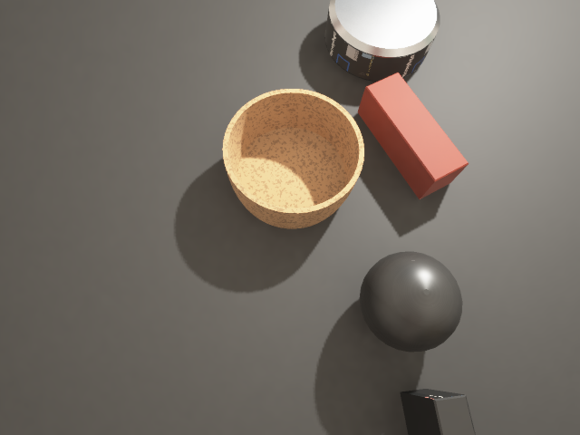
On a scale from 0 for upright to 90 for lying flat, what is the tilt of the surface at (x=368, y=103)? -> About 0°
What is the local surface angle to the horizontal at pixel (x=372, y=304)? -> About 63°
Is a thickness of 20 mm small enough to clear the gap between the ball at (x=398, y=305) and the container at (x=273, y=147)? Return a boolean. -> True
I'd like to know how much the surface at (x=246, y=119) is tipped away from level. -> About 89°
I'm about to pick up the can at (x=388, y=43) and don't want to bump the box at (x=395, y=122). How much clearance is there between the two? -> About 13 mm
